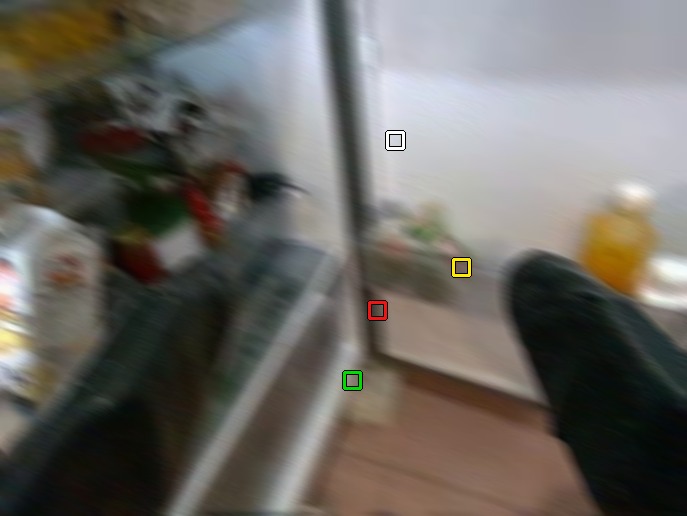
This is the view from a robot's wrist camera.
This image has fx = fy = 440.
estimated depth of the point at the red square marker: 84 centimeters
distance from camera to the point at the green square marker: 89 centimeters
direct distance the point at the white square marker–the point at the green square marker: 51 centimeters
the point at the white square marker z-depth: 60 centimeters
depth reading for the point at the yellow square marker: 59 centimeters
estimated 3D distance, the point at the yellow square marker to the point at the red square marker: 28 centimeters
